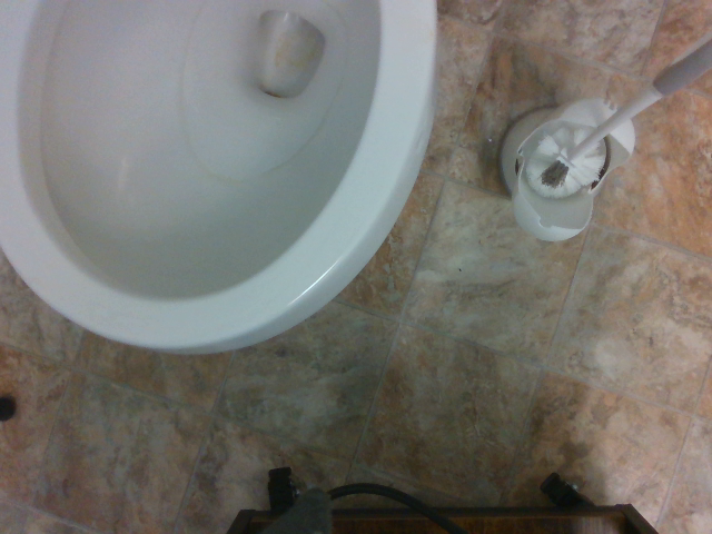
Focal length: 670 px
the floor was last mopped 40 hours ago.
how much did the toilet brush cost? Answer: i can't tell its price from the photo.
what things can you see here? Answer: there's a white toilet bowl, a brush in a holder, a tiled floor, and a dark wooden edge with a black cable at the bottom.
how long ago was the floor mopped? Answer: 40 hours ago
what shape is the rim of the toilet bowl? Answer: a rounded oval
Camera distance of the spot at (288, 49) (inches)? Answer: 30.1 inches
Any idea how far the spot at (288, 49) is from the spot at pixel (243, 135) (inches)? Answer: 4.7 inches
